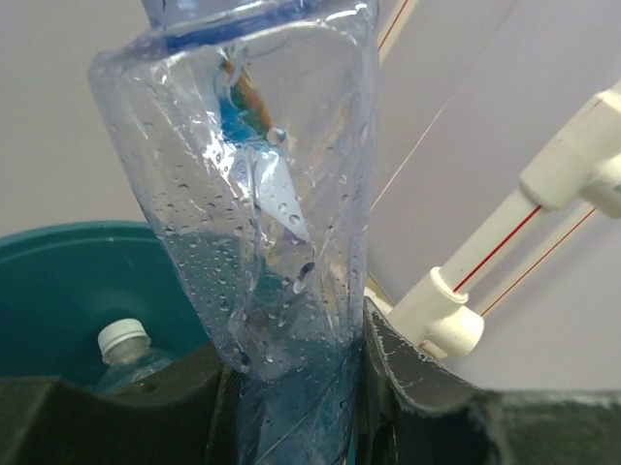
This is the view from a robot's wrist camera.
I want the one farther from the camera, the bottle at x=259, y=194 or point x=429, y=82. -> Seen from the camera, of the bottle at x=259, y=194 and point x=429, y=82 the further one is point x=429, y=82.
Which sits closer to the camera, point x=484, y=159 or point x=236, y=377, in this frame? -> Weighing point x=484, y=159 against point x=236, y=377 for camera distance, the nearer is point x=236, y=377.
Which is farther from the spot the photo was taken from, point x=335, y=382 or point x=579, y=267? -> Ranking point x=335, y=382 and point x=579, y=267 by depth, the farther comes out as point x=579, y=267.
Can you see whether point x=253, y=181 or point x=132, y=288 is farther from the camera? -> Seen from the camera, of point x=253, y=181 and point x=132, y=288 the further one is point x=132, y=288.
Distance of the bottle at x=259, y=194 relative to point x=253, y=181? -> The distance of point x=253, y=181 from the bottle at x=259, y=194 is about 0.1 inches.
